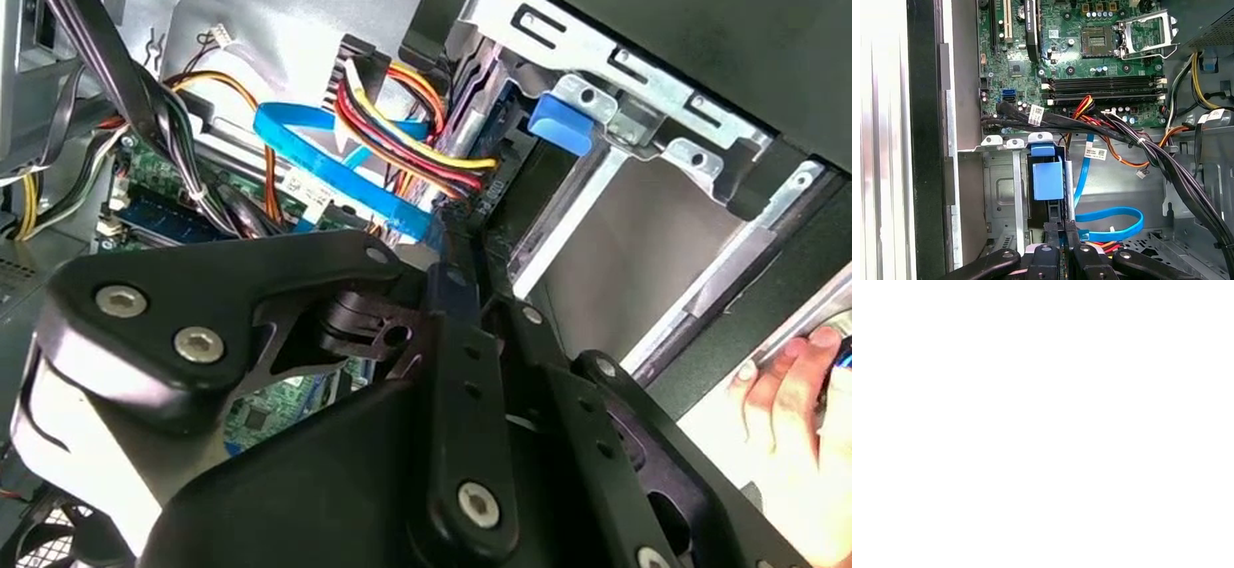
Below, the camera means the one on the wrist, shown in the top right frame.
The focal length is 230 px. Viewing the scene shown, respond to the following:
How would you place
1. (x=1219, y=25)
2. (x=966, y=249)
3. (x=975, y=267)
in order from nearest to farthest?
(x=975, y=267) → (x=966, y=249) → (x=1219, y=25)

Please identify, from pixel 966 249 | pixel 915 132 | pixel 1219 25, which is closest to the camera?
pixel 915 132

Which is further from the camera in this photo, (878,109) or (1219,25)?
(878,109)

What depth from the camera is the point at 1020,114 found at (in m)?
0.24

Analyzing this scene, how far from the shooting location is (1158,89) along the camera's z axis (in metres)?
0.29

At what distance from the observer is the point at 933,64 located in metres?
0.15

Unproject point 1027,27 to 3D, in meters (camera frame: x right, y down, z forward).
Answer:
(-0.019, -0.118, 0.238)

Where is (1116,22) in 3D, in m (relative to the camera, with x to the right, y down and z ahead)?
(0.094, -0.160, 0.308)

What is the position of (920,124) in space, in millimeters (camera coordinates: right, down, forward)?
(-80, -11, 146)

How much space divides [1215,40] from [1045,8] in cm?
21.0

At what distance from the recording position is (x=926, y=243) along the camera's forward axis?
5.65 inches

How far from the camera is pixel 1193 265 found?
226 mm

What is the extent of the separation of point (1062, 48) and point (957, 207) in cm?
24.4

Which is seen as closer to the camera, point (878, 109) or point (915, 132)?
point (915, 132)

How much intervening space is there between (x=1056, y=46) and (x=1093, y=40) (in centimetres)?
4.8

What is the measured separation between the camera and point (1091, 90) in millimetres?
301

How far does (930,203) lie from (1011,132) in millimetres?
169

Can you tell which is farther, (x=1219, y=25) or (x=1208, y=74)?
(x=1208, y=74)

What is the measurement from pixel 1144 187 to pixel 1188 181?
106 mm

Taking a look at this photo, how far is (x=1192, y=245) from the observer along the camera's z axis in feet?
0.89

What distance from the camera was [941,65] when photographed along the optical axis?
152 millimetres

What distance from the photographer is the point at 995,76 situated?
305 mm

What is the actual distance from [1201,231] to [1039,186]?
20.9 cm
